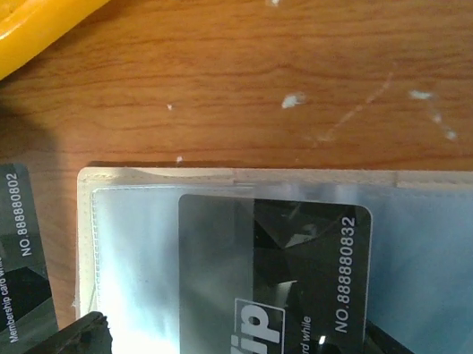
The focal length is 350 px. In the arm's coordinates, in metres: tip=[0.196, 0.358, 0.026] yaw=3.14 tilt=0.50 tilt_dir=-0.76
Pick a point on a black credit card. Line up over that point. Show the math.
Black credit card: pixel (274, 271)
Where the gripper would land: (234, 328)
Offset right in the image ~ 0.011 m
Offset up in the image ~ 0.018 m
Image right, in the arm's axes = (cos(yaw), sin(yaw)) = (cos(3.14), sin(3.14)) = (-1.000, 0.002)
Image up, in the arm's axes = (-sin(yaw), cos(yaw)) = (-0.002, -1.000)
Move = offset right * image right + offset up * image up = 0.011 * (-1.000, 0.002) + 0.018 * (-0.002, -1.000) = (-0.011, -0.018) m
Target = tip + move = (0.196, 0.358) + (-0.011, -0.018) = (0.185, 0.340) m
Distance to move = sqrt((-0.011)**2 + (-0.018)**2) = 0.021 m
Lined up before moving (within 0.02 m)? 0.021 >= 0.02, so no
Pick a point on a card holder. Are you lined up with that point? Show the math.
Card holder: pixel (441, 271)
Where the gripper would land: (234, 328)
Offset right in the image ~ 0.050 m
Offset up in the image ~ 0.018 m
Image right, in the arm's axes = (cos(yaw), sin(yaw)) = (cos(3.14), sin(3.14)) = (-1.000, 0.002)
Image up, in the arm's axes = (-sin(yaw), cos(yaw)) = (-0.002, -1.000)
Move = offset right * image right + offset up * image up = 0.050 * (-1.000, 0.002) + 0.018 * (-0.002, -1.000) = (-0.050, -0.018) m
Target = tip + move = (0.196, 0.358) + (-0.050, -0.018) = (0.146, 0.340) m
Distance to move = sqrt((-0.050)**2 + (-0.018)**2) = 0.053 m
Lined up (within 0.02 m)? 0.053 >= 0.02, so no
